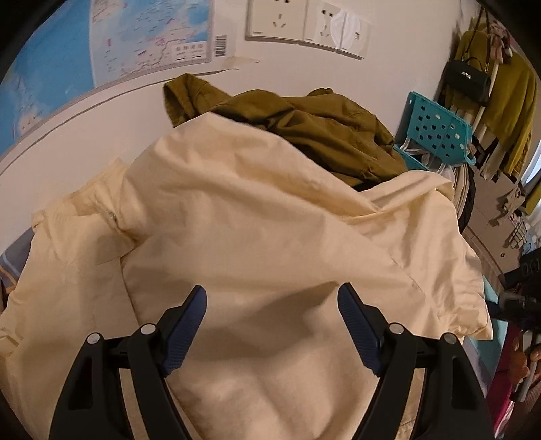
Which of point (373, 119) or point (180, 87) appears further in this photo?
point (373, 119)

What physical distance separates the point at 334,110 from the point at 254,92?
11.0cm

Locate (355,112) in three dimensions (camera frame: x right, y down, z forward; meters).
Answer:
(0.113, -0.156, 0.227)

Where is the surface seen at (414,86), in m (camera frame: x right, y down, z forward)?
(0.462, -0.465, 0.425)

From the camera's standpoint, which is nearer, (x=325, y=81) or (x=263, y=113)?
(x=263, y=113)

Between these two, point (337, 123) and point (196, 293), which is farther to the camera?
point (337, 123)

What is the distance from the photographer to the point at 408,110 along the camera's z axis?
505mm

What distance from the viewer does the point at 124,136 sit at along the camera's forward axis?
18.2 centimetres

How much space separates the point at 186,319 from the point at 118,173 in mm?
216

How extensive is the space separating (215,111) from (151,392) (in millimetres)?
199

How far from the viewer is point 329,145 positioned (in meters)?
0.18

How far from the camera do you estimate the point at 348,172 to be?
0.19 m

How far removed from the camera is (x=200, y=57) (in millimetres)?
167

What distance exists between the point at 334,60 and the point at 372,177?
0.807 feet

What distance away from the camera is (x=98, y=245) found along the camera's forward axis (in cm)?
16.4

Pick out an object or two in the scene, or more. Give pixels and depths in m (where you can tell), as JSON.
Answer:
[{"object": "large cream garment", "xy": [256, 230]}, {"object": "teal perforated basket", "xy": [436, 132], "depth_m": 0.458}, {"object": "black bag", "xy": [466, 81]}, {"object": "map", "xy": [101, 40]}, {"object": "olive-green garment", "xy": [304, 125], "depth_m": 0.173}]

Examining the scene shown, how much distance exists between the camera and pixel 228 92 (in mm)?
222

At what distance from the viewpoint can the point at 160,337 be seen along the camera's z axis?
0.212 ft
